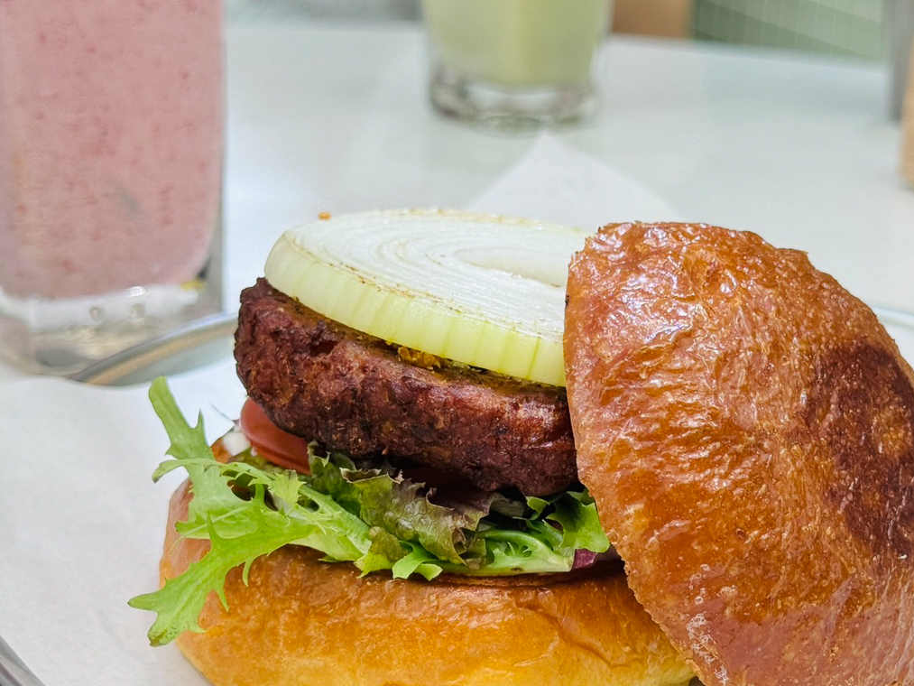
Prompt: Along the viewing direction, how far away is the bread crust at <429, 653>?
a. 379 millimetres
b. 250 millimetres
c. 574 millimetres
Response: a.

